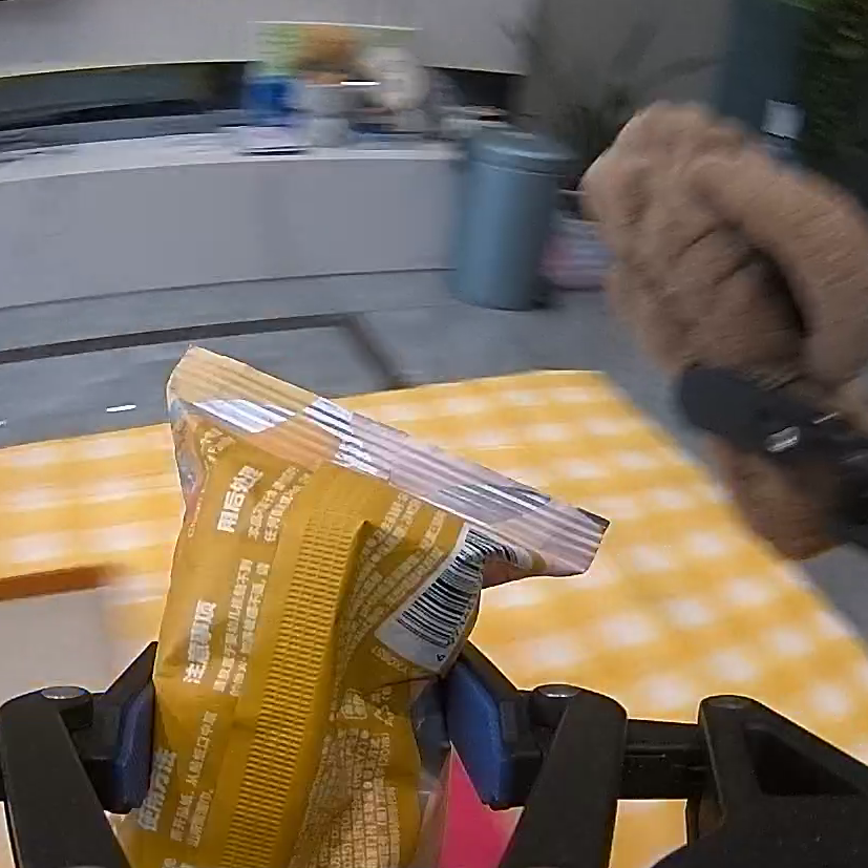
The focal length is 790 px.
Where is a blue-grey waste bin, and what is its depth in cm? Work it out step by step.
Pixel: (509, 205)
Opposite edges: (460, 208), (551, 231)
Size in the image = √((551 − 460)² + (231 − 208)²) = 94 px
True size ≈ 21.5 cm
Distance from the camera = focal length × true size ÷ size in the image = 790 × 21.5 ÷ 94 = 180.7 cm
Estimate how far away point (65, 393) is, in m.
1.388
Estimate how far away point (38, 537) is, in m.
0.522
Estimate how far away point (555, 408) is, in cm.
70.1
